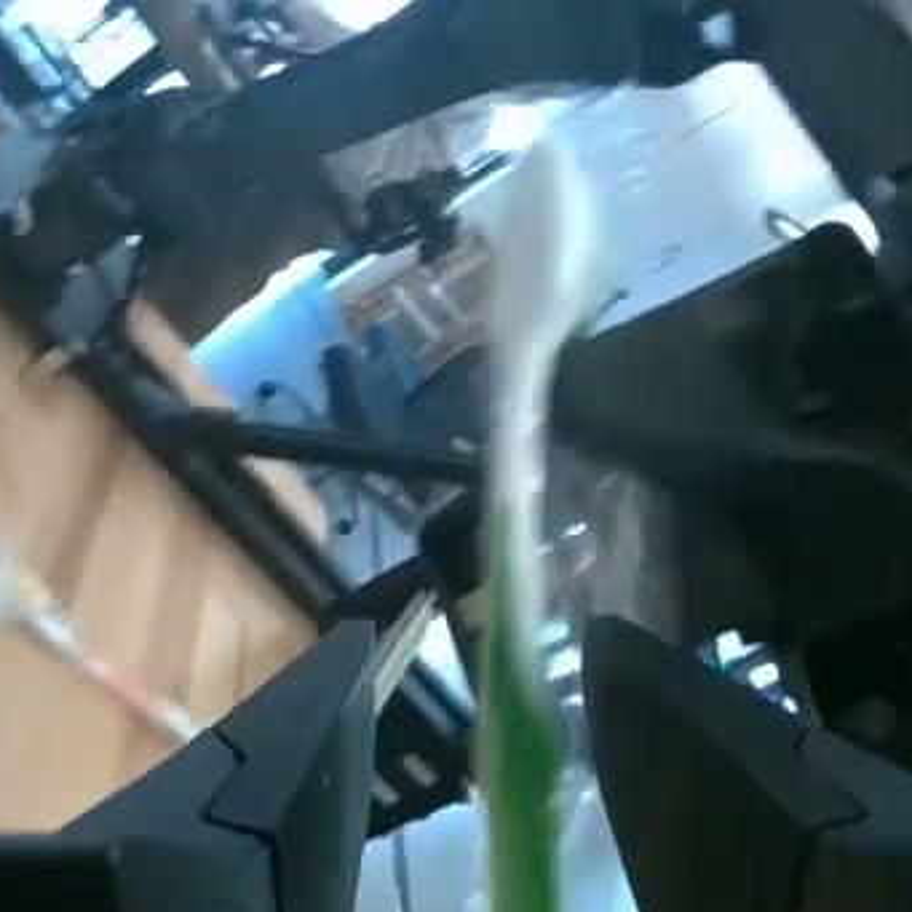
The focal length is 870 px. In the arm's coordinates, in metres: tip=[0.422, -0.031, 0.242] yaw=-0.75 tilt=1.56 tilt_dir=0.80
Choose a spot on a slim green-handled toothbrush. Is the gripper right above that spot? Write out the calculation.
Slim green-handled toothbrush: at (517, 616)
Spot straight below the gripper: left of the picture
Gap right in the picture ~ 0.000 m
Gap up in the picture ~ 0.000 m
Picture right, in the arm's axes = (cos(yaw), sin(yaw)) = (cos(-0.75), sin(-0.75)) = (0.732, -0.682)
Picture up, in the arm's axes = (-sin(yaw), cos(yaw)) = (0.682, 0.732)
Move = gap right * picture right + gap up * picture up = 0.000 * (0.732, -0.682) + 0.000 * (0.682, 0.732) = (0.000, 0.000) m
Goal = tip + move = (0.422, -0.031) + (0.000, 0.000) = (0.422, -0.031) m
Distance to move = sqrt(0.000**2 + 0.000**2) = 0.000 m
Lined up (within 0.02 m)? 0.000 < 0.02, so yes
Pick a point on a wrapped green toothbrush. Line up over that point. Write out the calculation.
Wrapped green toothbrush: at (517, 669)
Spot straight below the gripper: left of the picture
Gap right in the picture ~ 0.005 m
Gap up in the picture ~ -0.002 m
Picture right, in the arm's axes = (cos(yaw), sin(yaw)) = (cos(-0.75), sin(-0.75)) = (0.732, -0.682)
Picture up, in the arm's axes = (-sin(yaw), cos(yaw)) = (0.682, 0.732)
Move = gap right * picture right + gap up * picture up = 0.005 * (0.732, -0.682) + (-0.002) * (0.682, 0.732) = (0.002, -0.005) m
Goal = tip + move = (0.422, -0.031) + (0.002, -0.005) = (0.424, -0.036) m
Distance to move = sqrt(0.002**2 + (-0.005)**2) = 0.005 m
Lined up before moving (within 0.02 m)? 0.005 < 0.02, so yes
